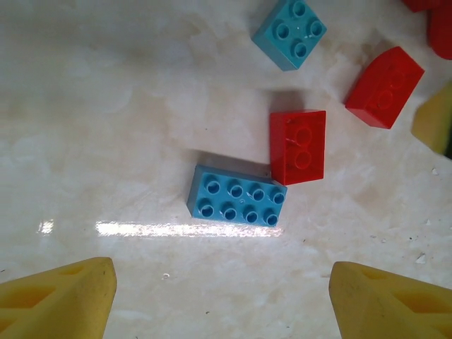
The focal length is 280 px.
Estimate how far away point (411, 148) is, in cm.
24.6
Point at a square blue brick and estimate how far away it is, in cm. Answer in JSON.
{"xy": [289, 32], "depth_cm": 16.2}
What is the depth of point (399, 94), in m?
0.198
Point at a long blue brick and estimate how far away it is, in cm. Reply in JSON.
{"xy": [236, 195], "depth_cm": 18.3}
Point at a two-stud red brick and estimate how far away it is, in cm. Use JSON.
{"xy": [298, 147], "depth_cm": 18.7}
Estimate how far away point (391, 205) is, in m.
0.257
